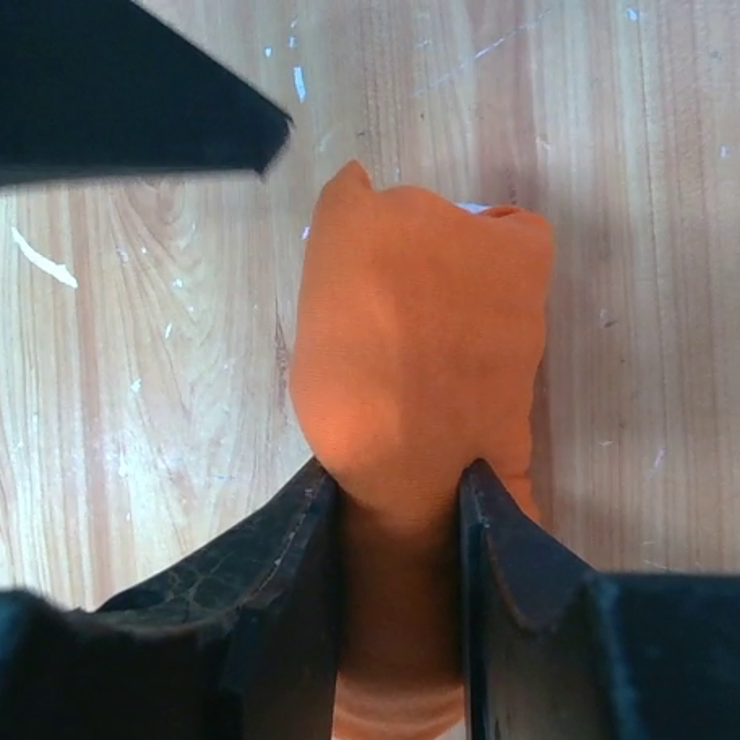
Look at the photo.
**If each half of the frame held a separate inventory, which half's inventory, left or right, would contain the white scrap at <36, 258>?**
Left.

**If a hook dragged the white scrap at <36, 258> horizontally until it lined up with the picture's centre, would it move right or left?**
Right.

